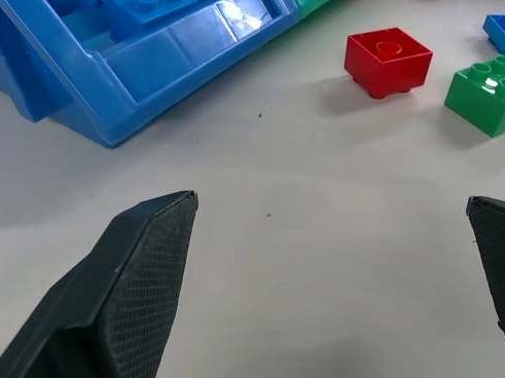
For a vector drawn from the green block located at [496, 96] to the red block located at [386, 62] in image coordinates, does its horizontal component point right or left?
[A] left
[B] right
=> A
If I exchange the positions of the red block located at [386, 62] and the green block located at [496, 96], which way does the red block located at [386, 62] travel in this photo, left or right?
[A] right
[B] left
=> A
